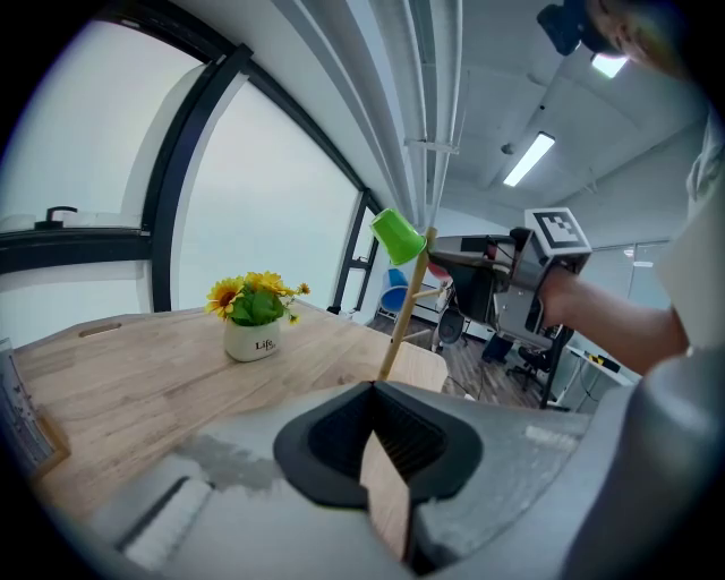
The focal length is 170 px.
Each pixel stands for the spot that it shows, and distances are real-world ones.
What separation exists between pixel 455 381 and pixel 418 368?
1.669 metres

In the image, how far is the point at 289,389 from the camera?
0.275 meters

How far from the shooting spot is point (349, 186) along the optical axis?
1.554 metres

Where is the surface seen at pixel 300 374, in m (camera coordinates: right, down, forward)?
(-0.138, 0.165, 0.322)

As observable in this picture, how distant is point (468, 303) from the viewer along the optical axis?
0.695 ft

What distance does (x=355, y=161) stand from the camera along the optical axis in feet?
4.088

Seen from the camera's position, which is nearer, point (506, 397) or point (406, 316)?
point (406, 316)

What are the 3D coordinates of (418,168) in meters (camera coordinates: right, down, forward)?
(0.494, -1.223, 1.393)

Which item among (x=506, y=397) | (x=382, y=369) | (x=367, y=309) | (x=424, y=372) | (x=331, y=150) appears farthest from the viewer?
(x=367, y=309)

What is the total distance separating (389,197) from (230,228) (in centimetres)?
173.6

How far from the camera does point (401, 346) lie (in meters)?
0.582

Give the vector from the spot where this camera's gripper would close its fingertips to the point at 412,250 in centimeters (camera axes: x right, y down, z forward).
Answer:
(6.0, -11.9, 13.6)

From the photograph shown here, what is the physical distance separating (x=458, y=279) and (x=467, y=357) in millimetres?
2851

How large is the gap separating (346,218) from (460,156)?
2.479 metres

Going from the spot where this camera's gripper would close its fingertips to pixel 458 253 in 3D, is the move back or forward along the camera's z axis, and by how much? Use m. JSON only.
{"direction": "forward", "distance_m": 0.081}

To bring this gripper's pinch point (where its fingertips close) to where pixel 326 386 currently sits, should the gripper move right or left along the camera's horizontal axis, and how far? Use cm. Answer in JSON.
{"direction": "left", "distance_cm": 8.8}

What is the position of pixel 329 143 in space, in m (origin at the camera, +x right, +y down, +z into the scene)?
(-0.280, -1.112, 0.995)

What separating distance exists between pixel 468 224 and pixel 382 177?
96.08 inches

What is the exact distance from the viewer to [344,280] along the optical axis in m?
2.018

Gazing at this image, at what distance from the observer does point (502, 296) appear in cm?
15.3

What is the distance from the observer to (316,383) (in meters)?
0.312

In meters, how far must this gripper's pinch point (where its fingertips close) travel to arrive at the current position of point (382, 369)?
0.249

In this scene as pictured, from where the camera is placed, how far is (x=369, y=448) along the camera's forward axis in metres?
0.205

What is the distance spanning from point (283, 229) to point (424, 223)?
2874 mm

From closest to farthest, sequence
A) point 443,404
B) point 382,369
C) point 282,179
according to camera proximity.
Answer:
point 443,404 → point 382,369 → point 282,179

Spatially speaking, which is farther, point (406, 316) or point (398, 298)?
point (398, 298)
